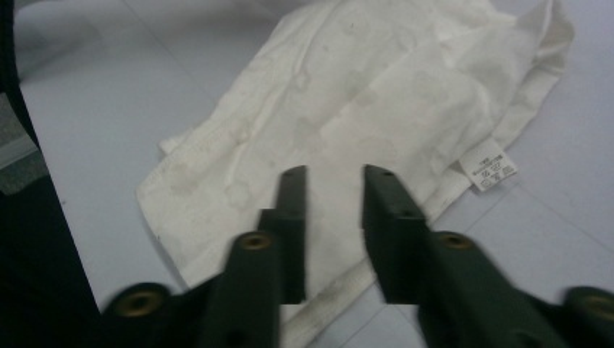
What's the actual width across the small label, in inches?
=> 0.9 inches
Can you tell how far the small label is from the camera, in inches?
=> 6.2 inches
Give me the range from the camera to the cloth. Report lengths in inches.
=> 6.4 inches
